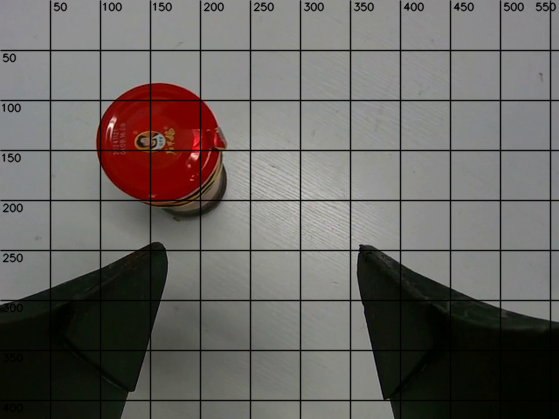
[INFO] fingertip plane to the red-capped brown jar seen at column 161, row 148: 0.059 metres
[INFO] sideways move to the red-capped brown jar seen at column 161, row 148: 0.054 metres to the left
